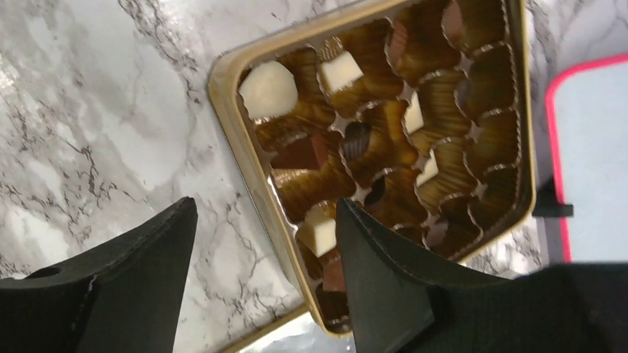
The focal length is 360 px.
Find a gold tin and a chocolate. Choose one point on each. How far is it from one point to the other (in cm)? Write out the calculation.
Gold tin: pixel (430, 35), depth ~ 20.9 cm
Chocolate: pixel (357, 132), depth ~ 21.6 cm
Difference across the image ~ 7.1 cm
Depth difference = 21.6 - 20.9 = 0.7 cm
Distance = sqrt(difference across the image**2 + depth difference**2) = sqrt(7.1**2 + 0.7**2) = 7.1 cm
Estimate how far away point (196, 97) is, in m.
0.207
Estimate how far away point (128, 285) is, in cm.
8.1
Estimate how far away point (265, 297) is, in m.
0.263
